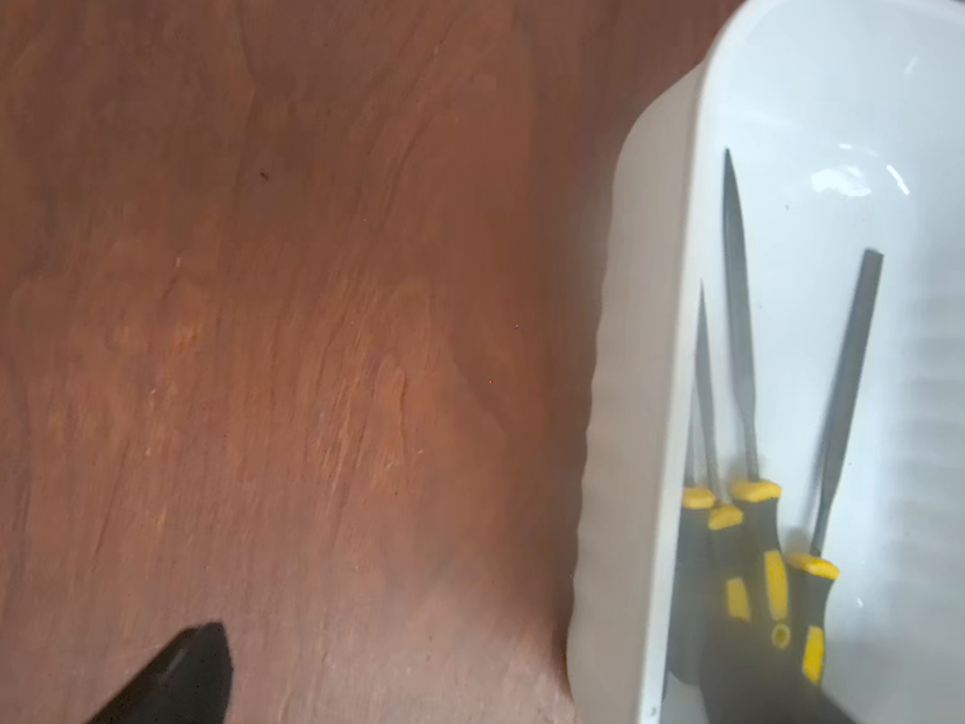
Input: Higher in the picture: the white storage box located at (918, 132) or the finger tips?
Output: In the picture, the white storage box located at (918, 132) appears higher than the finger tips.
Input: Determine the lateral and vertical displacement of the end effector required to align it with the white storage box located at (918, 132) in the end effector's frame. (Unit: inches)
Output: Go 7.1 inches right and 1.4 inches up.
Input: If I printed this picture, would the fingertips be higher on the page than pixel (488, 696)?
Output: Yes.
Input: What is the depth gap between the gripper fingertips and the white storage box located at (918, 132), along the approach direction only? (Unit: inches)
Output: Looks like 7.0 inches.
